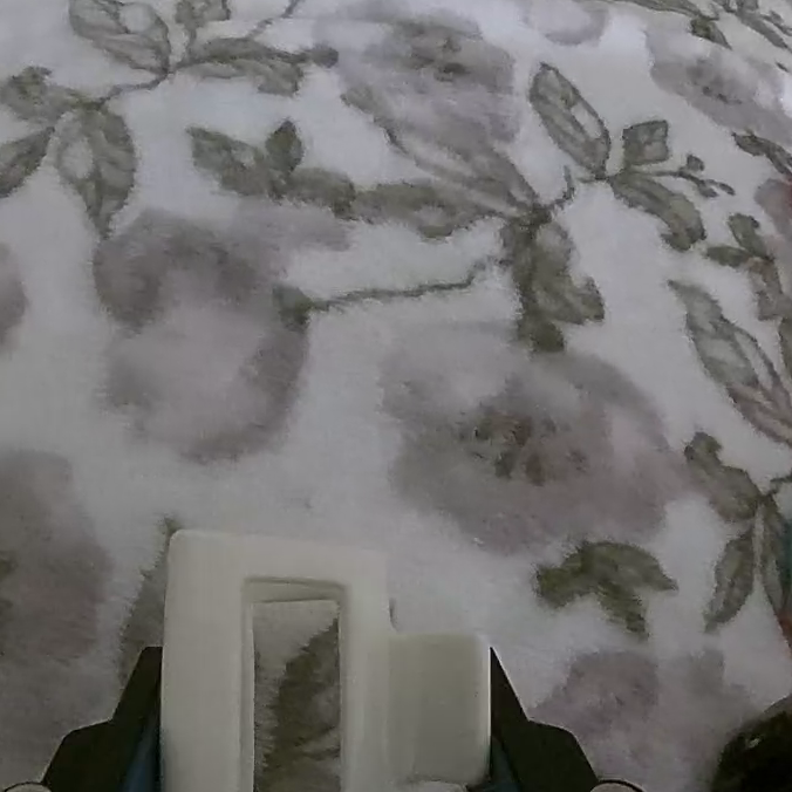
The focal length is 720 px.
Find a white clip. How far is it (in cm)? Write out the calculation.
Position in the image: (415, 694)
Edge pixels: (161, 702), (489, 702)
Span in pixels = 489 - 161 = 328 px
Real span: about 4.6 cm
Depth = focal length * real span / span in pixels = 720 * 4.6 / 328 = 10.1 cm
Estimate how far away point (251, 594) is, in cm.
10.5
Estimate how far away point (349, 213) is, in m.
0.173
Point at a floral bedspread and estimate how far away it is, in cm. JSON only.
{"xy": [135, 134], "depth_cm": 17.2}
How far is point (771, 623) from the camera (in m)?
0.157
